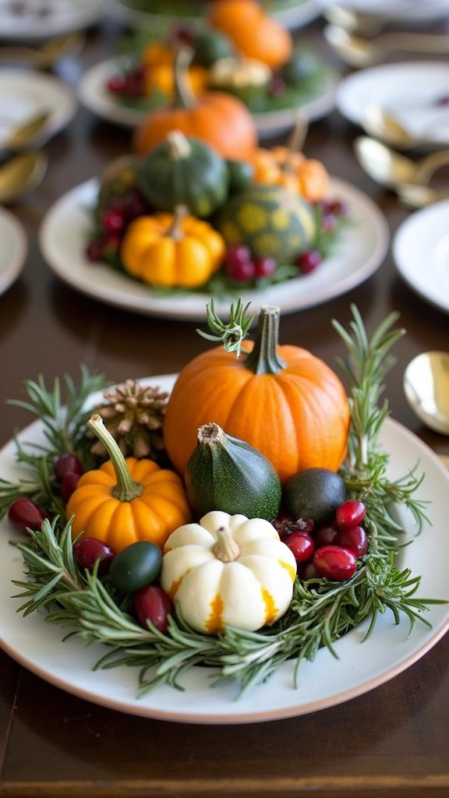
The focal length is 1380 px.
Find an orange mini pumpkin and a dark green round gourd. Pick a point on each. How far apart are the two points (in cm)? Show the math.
Orange mini pumpkin: at (261, 403), depth ~ 80.9 cm
Dark green round gourd: at (231, 476), depth ~ 76.2 cm
Offset in the image plane ~ 4.4 cm
Depth offset = 80.9 - 76.2 = 4.7 cm
Total distance = sqrt(offset in the image plane**2 + depth offset**2) = sqrt(4.4**2 + 4.7**2) = 6.4 cm
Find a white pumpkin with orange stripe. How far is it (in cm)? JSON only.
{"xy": [228, 573], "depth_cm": 72.4}
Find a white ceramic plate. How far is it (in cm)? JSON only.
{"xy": [192, 305], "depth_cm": 106.0}
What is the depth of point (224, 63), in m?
1.46
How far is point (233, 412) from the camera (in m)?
0.81
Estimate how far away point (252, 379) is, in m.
0.82
